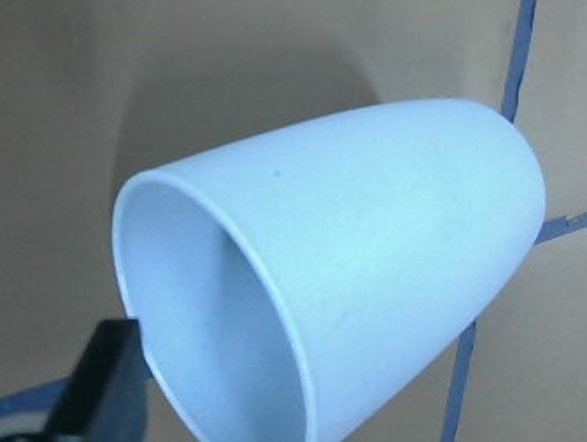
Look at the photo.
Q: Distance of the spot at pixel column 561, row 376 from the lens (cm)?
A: Looking through the camera, the spot at pixel column 561, row 376 is about 41.1cm away.
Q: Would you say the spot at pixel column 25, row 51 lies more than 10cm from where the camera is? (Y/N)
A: Y
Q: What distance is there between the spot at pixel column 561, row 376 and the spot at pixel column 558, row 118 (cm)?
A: distance from the spot at pixel column 561, row 376 to the spot at pixel column 558, row 118 is roughly 14.8cm
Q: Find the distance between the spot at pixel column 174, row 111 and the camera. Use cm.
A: The z-distance from the camera to the spot at pixel column 174, row 111 is 21.8cm.
